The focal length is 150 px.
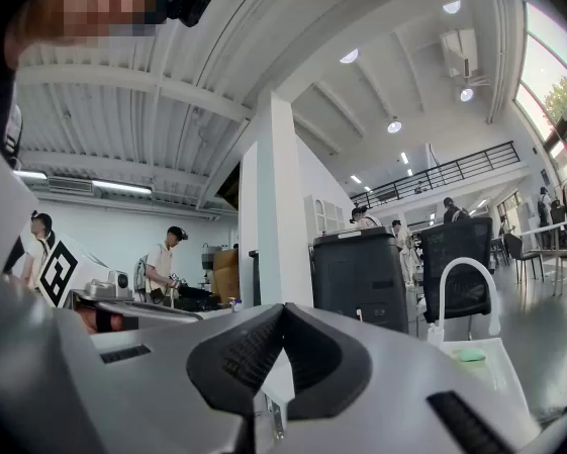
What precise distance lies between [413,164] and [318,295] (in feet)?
22.270

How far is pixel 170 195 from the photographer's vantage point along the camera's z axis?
319.0cm

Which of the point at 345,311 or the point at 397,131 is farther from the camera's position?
the point at 397,131

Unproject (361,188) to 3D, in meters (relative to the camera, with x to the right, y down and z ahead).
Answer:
(3.542, -1.770, 6.411)

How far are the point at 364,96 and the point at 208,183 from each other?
17.901 feet

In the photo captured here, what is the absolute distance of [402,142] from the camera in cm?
449.0

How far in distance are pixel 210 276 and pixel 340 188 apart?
11.198 ft

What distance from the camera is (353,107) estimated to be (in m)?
4.272

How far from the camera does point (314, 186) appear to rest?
2922mm

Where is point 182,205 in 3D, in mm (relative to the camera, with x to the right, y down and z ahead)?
(-2658, -564, 3611)

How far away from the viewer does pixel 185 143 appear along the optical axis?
74.31 inches

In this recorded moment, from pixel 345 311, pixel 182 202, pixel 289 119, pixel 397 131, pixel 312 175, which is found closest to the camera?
pixel 345 311

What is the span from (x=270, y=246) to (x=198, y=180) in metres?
2.604

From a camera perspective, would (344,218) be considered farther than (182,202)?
No

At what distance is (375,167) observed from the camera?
5761 millimetres

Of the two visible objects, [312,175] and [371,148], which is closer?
[312,175]

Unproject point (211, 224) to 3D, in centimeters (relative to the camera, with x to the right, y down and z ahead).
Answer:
(-199.9, -6.0, 405.2)

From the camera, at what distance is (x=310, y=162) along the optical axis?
312.6cm

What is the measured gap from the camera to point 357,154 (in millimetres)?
5754

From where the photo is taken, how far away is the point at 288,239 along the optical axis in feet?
2.789

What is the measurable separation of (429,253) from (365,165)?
20.274ft

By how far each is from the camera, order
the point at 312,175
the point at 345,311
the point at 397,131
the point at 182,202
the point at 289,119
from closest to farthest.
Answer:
the point at 345,311 < the point at 289,119 < the point at 312,175 < the point at 182,202 < the point at 397,131

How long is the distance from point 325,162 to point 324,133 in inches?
56.94
